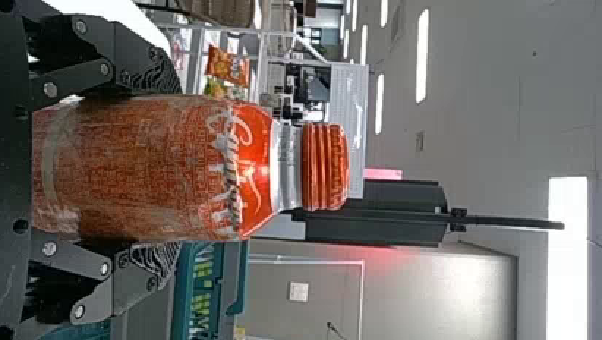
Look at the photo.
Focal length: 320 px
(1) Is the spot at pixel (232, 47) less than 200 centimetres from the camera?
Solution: no
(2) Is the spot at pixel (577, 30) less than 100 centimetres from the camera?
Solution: no
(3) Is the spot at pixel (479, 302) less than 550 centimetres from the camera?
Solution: yes
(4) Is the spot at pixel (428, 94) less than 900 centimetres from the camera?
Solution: yes
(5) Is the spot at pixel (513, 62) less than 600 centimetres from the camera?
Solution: yes
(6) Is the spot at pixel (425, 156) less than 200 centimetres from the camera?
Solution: no
